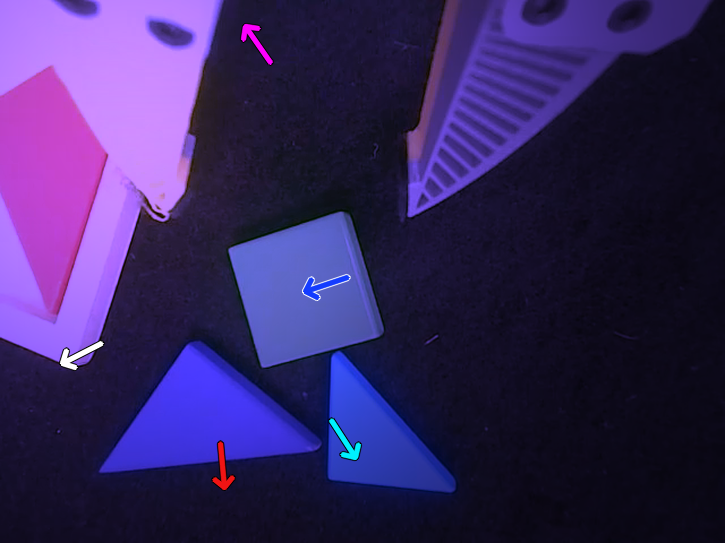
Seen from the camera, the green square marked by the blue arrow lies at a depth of 139 mm.
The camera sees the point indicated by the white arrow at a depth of 159 mm.
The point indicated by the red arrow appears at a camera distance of 151 mm.
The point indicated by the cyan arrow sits 137 mm from the camera.
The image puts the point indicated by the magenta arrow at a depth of 151 mm.
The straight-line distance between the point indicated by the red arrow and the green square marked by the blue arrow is 64 mm.
